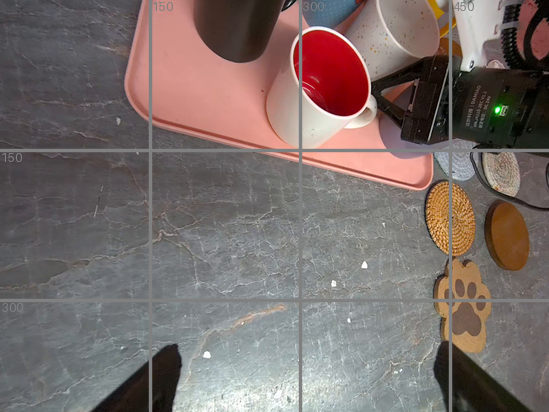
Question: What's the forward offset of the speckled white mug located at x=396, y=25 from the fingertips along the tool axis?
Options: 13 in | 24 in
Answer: 13 in

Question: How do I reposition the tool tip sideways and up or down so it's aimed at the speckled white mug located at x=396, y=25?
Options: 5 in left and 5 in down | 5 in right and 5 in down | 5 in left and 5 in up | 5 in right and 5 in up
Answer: 5 in right and 5 in up

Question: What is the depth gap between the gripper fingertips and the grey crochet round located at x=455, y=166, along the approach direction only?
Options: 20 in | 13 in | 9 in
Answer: 13 in

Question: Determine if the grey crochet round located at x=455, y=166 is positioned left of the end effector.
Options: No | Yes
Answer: No

